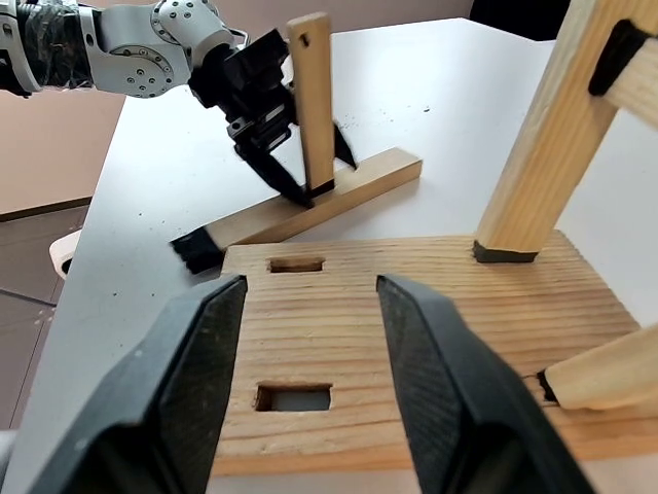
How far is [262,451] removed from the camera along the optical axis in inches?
5.46

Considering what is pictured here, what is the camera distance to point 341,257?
0.690 feet

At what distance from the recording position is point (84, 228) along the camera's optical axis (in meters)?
0.284

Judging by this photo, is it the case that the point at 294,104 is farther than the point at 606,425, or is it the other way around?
the point at 294,104

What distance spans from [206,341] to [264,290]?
126mm

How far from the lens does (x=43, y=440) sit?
0.163m

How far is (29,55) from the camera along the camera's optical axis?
234 millimetres

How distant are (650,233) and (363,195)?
0.223 metres

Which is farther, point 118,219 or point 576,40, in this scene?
point 118,219

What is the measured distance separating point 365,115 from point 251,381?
35.8 centimetres

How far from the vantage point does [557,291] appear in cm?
17.8

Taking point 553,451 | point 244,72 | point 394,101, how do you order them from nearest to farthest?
1. point 553,451
2. point 244,72
3. point 394,101

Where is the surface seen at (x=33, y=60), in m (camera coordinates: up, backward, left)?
(0.160, -0.237, 0.227)

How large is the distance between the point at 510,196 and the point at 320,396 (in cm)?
15.0

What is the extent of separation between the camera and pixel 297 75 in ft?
0.726

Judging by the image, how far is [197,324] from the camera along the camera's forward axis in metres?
0.069

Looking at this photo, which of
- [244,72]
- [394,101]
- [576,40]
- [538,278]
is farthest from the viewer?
[394,101]

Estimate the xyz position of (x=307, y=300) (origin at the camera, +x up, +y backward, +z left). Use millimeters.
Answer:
(-21, -189, 10)

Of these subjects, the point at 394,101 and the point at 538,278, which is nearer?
the point at 538,278

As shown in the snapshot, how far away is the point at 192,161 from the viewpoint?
35.2 centimetres

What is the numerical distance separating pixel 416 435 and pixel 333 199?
221mm

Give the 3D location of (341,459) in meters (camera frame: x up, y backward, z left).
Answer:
(-0.085, -0.138, -0.008)

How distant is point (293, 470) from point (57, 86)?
0.346 m
